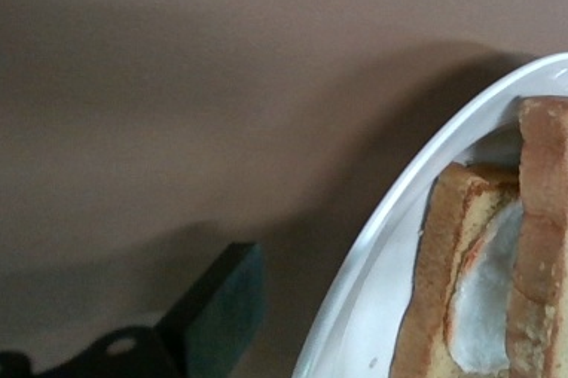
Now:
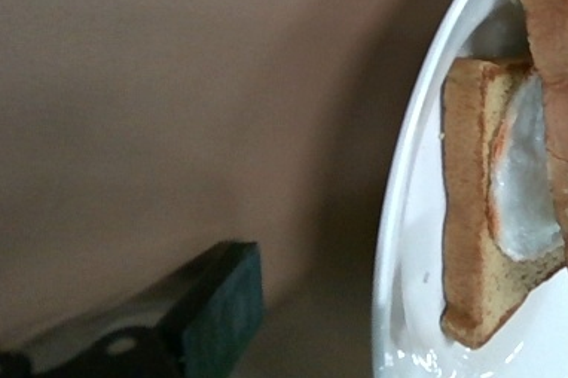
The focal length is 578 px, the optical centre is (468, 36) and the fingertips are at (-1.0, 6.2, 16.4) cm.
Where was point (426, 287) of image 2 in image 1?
[371, 371]
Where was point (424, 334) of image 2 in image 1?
out of view
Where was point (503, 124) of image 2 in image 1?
[480, 238]
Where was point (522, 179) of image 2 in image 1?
[488, 295]
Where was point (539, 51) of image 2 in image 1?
[525, 182]
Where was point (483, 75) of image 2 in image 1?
[470, 189]
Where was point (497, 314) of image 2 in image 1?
out of view
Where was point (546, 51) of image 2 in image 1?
[532, 185]
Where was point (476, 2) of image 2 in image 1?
[480, 118]
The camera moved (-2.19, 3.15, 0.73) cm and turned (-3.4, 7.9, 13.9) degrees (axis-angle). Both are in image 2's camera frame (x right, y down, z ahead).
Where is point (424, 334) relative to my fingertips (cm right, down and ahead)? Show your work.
In image 1: out of view, so can't triangulate
Estimated depth ≈ 21.2 cm
Right of the camera = (x - centre x) * depth / focal length = (424 - 468) * 21.2 / 578 = -1.6 cm
Down from the camera = (y - centre y) * depth / focal length = (334 - 36) * 21.2 / 578 = 10.9 cm
From the fingertips = (right, down, depth) - fingertips = (-1.6, 10.9, 21.2) - (-1.0, 6.2, 16.4) = (-0.6, 4.7, 4.8) cm
Between the fingers? no
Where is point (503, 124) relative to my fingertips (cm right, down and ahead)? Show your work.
In image 1: (480, 238)
Lens distortion: small
With the camera's turn undone = (480, 238) rotated by (3.4, -7.9, -13.9) degrees = (445, 202)
Shift in y = 202 - 124 = 78 px
Pixels from centre = 202 - 36 = 166 px
Depth = (focal length * move down - pixels from centre * move ahead) / shift = (578 * 3.15 - 166 * 0.73) / 78 = (1820.7 - 121.18) / 78 = 1699.52 / 78 = 21.8 cm
Right of the camera = (x - centre x) * depth / focal length = (503 - 468) * 21.8 / 578 = 1.3 cm
Down from the camera = (y - centre y) * depth / focal length = (124 - 36) * 21.8 / 578 = 3.3 cm
From the fingertips = (right, down, depth) - fingertips = (1.3, 3.3, 21.8) - (-1.0, 6.2, 16.4) = (2.3, -2.9, 5.4) cm
Between the fingers? no
